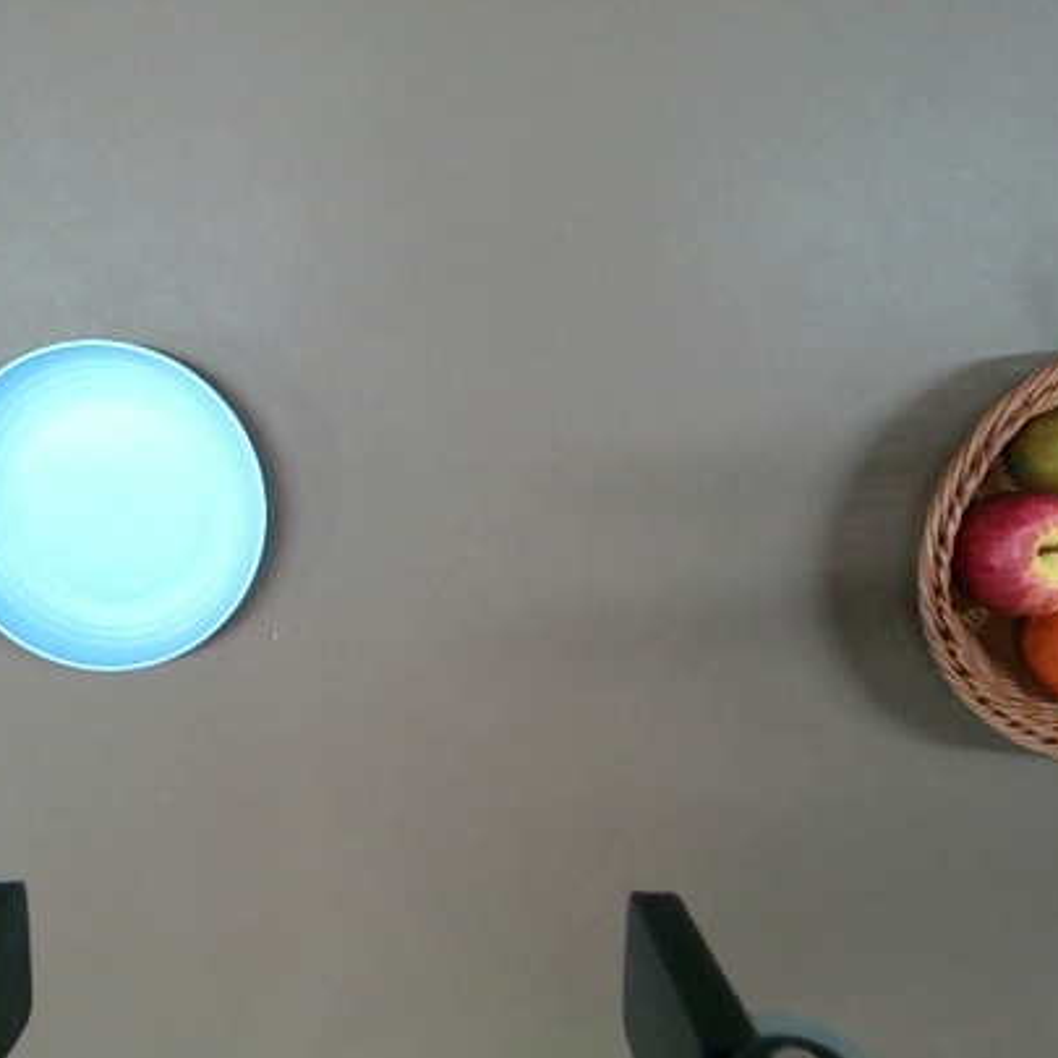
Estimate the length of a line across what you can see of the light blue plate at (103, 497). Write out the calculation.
Actual size ≈ 19.8 cm
Opposite edges: (101, 340), (101, 670)
Size in pixels = 670 − 340 = 330 px
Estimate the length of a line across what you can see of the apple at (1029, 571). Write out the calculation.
Actual size ≈ 6.7 cm
Opposite edges: (1029, 495), (1029, 615)
Size in pixels = 615 − 495 = 120 px
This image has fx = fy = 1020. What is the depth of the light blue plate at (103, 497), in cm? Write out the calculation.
Distance from the camera = focal length × actual size ÷ size in pixels = 1020 × 19.8 ÷ 330 = 61.2 cm
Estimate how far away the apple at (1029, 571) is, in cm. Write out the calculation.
Distance from the camera = focal length × actual size ÷ size in pixels = 1020 × 6.7 ÷ 120 = 57.0 cm
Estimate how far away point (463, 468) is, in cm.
62.0
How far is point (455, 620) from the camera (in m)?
0.637
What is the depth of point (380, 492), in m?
0.623
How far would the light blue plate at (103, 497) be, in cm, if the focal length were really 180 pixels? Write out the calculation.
Distance from the camera = focal length × actual size ÷ size in pixels = 180 × 19.8 ÷ 330 = 10.8 cm
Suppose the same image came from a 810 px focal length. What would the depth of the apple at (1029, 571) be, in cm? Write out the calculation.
Distance from the camera = focal length × actual size ÷ size in pixels = 810 × 6.7 ÷ 120 = 45.2 cm
